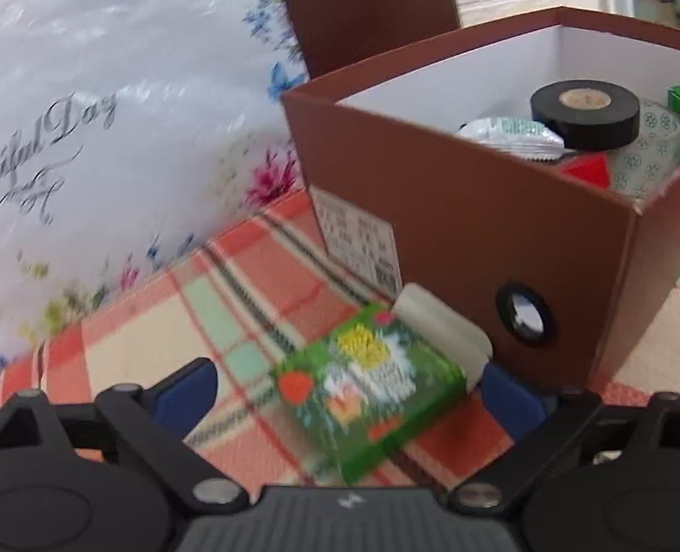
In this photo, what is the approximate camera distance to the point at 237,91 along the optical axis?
0.316 meters

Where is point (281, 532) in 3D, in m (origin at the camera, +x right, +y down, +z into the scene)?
(-0.008, 0.035, 0.053)

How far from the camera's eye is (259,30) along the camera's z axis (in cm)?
30.6

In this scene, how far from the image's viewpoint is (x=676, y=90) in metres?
0.237

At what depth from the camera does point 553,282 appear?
0.123 meters

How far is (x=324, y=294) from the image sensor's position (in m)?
0.244

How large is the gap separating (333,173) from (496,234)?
0.312ft

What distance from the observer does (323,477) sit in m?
0.161

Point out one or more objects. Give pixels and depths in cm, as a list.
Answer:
- white packet (507, 132): 23.5 cm
- small whitish block (439, 323): 18.0 cm
- green packet (368, 392): 16.4 cm
- floral plastic sheet (31, 114): 23.3 cm
- black tape roll (584, 114): 22.7 cm
- patterned tape roll (651, 151): 23.3 cm

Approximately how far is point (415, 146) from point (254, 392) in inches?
5.15

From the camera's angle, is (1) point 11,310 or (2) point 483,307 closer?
(2) point 483,307

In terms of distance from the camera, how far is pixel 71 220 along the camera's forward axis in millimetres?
277

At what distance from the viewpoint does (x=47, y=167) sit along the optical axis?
9.94 inches

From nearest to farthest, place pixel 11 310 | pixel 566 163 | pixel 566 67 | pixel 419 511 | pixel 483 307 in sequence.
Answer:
1. pixel 419 511
2. pixel 483 307
3. pixel 566 163
4. pixel 11 310
5. pixel 566 67

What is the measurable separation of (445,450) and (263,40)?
31.1cm

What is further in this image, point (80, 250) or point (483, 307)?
point (80, 250)

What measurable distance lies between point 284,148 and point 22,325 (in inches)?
10.15

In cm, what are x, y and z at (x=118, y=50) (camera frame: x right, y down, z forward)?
(-15.4, -15.4, 25.2)
